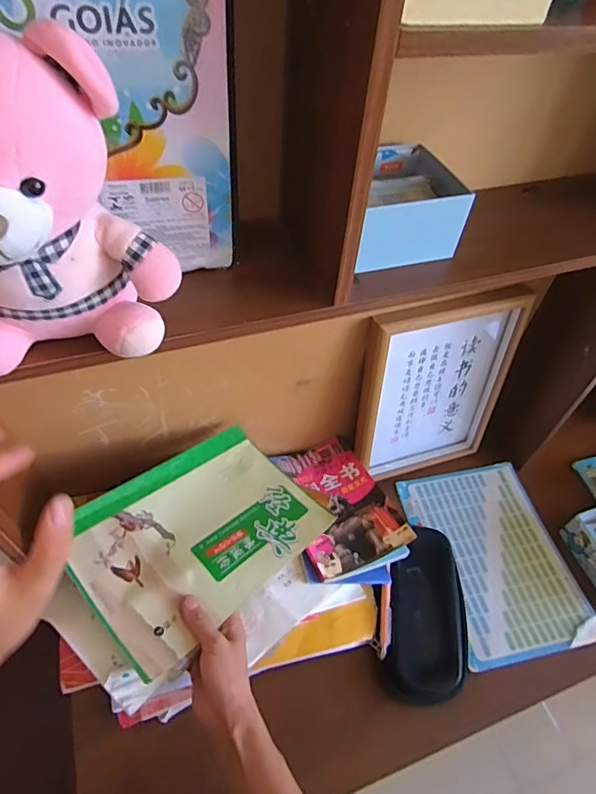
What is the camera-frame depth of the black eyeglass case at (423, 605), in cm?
66.3
